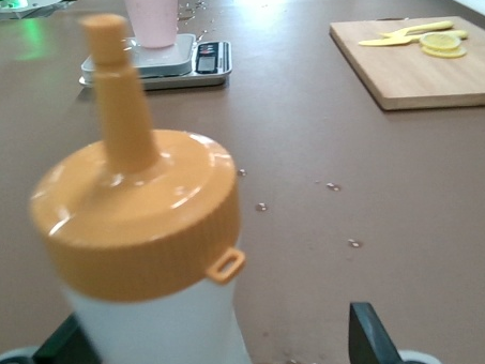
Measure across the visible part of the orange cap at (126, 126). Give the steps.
True size: about 5.8 cm
Edges: (115, 15), (144, 298)
Size in pixels = sqrt((144 - 115)^2 + (298 - 15)^2) = 284 px
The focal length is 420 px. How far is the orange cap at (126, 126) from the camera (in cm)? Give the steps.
Depth = focal length * true size / size in pixels = 420 * 5.8 / 284 = 8.6 cm
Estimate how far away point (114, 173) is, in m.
0.089
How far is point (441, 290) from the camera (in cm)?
26.4
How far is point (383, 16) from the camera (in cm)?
83.2
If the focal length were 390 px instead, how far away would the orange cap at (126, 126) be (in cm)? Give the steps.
Depth = focal length * true size / size in pixels = 390 * 5.8 / 284 = 8.0 cm
